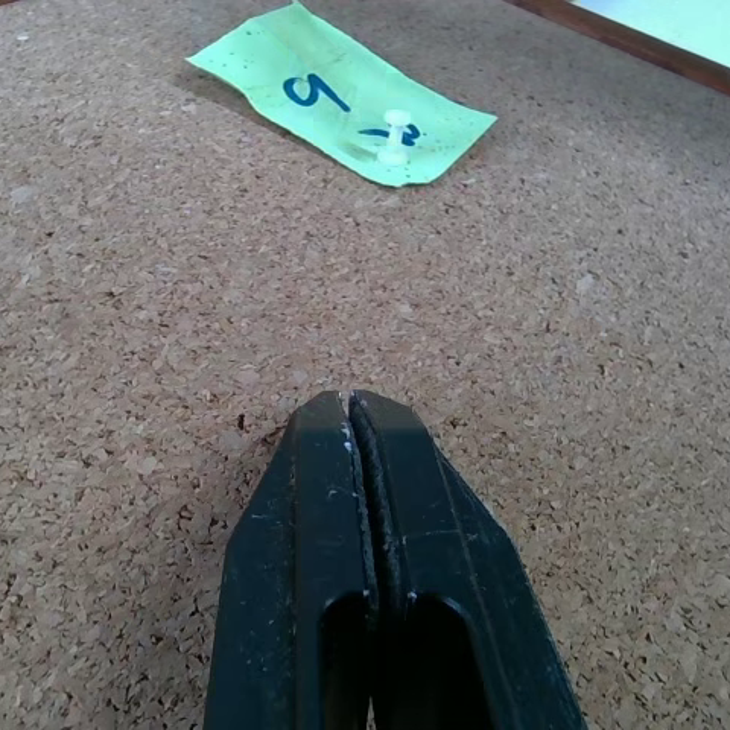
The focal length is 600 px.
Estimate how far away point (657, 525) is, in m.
0.107
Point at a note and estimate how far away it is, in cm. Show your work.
Location: (342, 93)
Opposite edges: (231, 32), (456, 162)
Span in the image = sqrt((456 - 231)^2 + (162 - 32)^2) = 260 px
Actual span: about 7.7 cm
Depth = focal length * actual span / span in the image = 600 * 7.7 / 260 = 17.8 cm
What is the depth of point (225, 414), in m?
0.106
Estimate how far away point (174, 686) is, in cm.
8.1
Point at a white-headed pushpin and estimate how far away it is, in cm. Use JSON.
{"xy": [394, 139], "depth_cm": 16.4}
